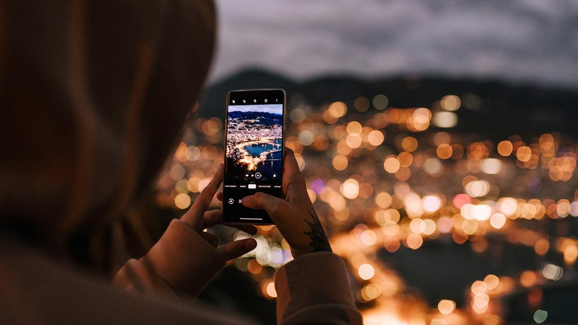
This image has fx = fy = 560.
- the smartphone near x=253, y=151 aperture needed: 7.0 cm
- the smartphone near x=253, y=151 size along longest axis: 15.8 cm
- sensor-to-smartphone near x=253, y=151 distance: 66.0 cm
